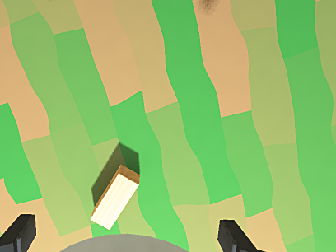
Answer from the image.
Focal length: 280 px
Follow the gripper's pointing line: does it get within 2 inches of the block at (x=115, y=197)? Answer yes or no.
yes

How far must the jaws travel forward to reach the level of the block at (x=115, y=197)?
102 millimeters

